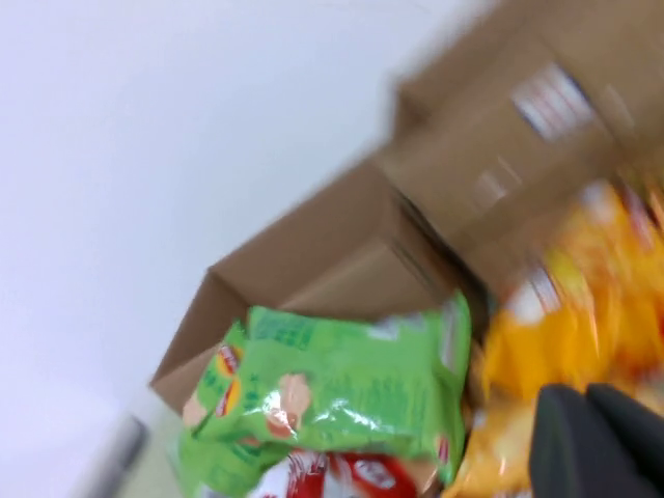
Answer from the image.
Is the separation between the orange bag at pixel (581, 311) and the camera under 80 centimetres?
yes
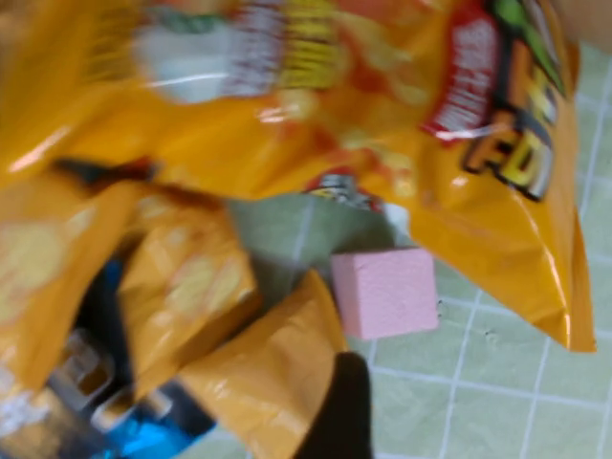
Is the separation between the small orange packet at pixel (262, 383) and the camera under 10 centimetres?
no
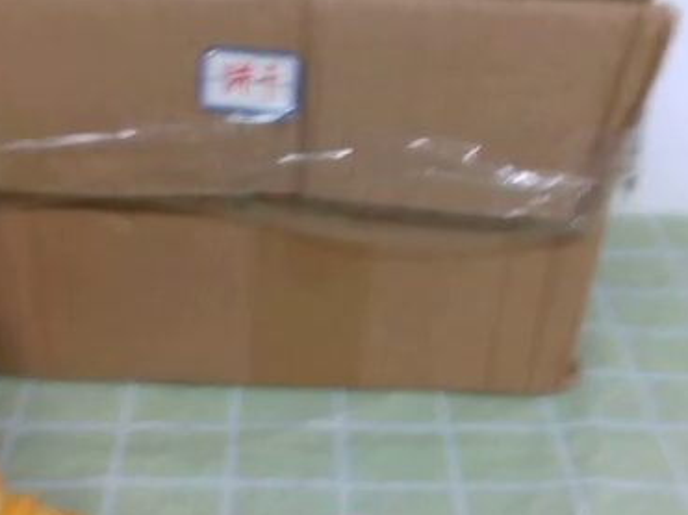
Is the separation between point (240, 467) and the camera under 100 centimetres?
yes
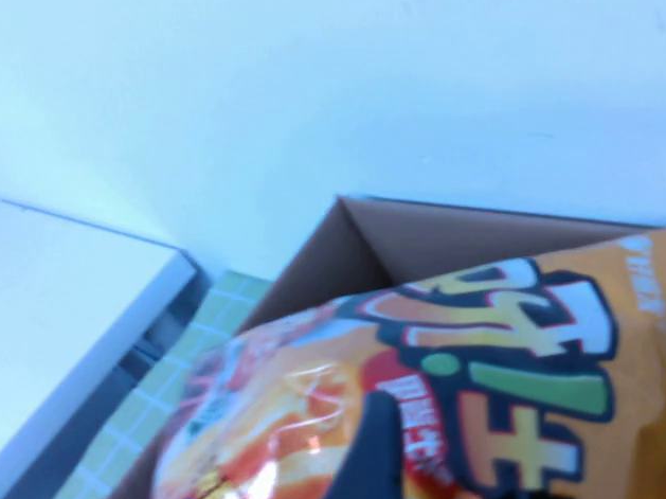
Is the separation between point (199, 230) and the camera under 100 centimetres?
yes
